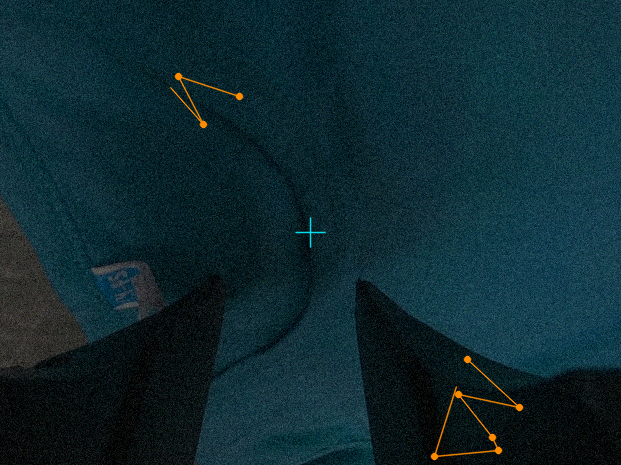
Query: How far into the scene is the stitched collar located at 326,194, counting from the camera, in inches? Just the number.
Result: 5.0
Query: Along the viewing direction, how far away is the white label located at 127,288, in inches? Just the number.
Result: 5.2
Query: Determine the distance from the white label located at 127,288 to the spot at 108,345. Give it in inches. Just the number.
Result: 2.0
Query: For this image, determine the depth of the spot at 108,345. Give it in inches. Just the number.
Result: 3.3
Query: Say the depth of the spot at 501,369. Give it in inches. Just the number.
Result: 2.8
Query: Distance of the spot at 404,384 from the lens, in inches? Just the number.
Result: 2.9
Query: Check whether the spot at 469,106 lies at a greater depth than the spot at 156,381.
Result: yes
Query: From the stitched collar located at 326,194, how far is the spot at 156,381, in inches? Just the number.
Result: 2.8
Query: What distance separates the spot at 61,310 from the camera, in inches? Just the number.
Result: 5.5
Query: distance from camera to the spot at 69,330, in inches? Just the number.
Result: 5.8
